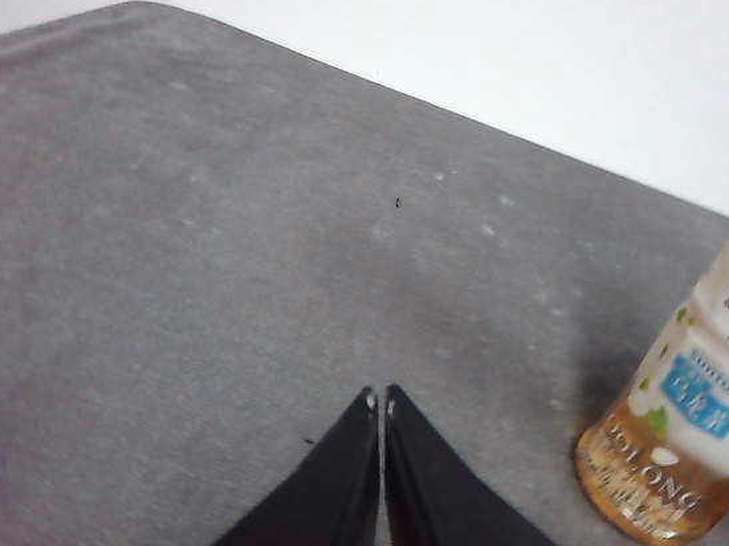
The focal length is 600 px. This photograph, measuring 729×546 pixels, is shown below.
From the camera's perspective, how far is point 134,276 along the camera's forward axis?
0.306m

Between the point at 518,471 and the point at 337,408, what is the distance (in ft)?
0.293

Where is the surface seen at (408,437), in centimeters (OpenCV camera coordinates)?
(0.7, 2.7, 9.7)

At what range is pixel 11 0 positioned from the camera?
2.233ft

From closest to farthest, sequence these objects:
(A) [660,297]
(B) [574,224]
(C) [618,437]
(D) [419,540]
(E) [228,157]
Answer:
(D) [419,540], (C) [618,437], (E) [228,157], (A) [660,297], (B) [574,224]

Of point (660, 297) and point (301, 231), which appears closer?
point (301, 231)

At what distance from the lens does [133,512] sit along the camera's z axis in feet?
0.698

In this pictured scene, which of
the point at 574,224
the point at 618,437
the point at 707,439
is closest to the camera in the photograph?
the point at 707,439

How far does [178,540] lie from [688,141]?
25.23 inches

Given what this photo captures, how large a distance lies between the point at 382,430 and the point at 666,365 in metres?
0.168

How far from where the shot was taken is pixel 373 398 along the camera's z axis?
123 millimetres

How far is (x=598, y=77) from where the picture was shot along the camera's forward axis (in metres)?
0.623

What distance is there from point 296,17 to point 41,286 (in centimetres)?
46.4

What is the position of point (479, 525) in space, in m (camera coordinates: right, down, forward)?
(0.014, 0.031, 0.074)

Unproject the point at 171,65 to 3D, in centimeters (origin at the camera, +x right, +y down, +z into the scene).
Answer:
(-17.1, -18.4, 53.7)

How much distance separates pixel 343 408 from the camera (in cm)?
27.9

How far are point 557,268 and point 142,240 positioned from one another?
0.296m

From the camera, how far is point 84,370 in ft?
0.832

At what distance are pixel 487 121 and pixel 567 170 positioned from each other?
4.14 inches

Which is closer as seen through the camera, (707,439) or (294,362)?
(707,439)

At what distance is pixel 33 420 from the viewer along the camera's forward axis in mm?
229

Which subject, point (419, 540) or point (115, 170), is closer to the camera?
point (419, 540)

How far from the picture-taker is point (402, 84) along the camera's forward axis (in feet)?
2.174
